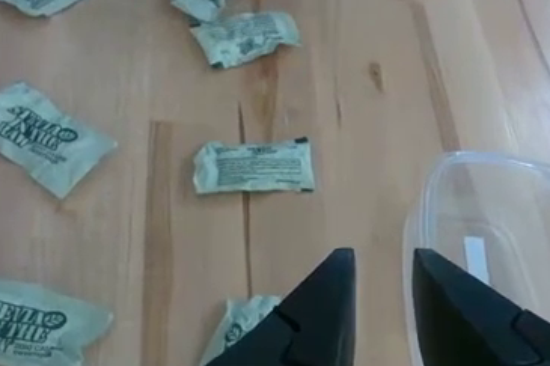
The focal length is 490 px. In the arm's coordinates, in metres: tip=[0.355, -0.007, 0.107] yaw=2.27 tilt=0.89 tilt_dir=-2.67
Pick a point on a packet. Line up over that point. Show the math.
Packet: pixel (14, 119)
Spot straight below the gripper: (297, 364)
Offset right in the image: about -0.135 m
Offset up in the image: about 0.095 m
Image right, in the arm's axes = (cos(yaw), sin(yaw)) = (cos(2.27), sin(2.27)) = (-0.644, 0.765)
Image up, in the arm's axes = (-sin(yaw), cos(yaw)) = (-0.765, -0.644)
Move = offset right * image right + offset up * image up = -0.135 * (-0.644, 0.765) + 0.095 * (-0.765, -0.644) = (0.014, -0.164) m
Target = tip + move = (0.355, -0.007) + (0.014, -0.164) = (0.369, -0.171) m
Distance to move = sqrt(0.014^2 + (-0.164)^2) = 0.165 m
Lined up to begin with (within 0.02 m)? 0.165 >= 0.02, so no
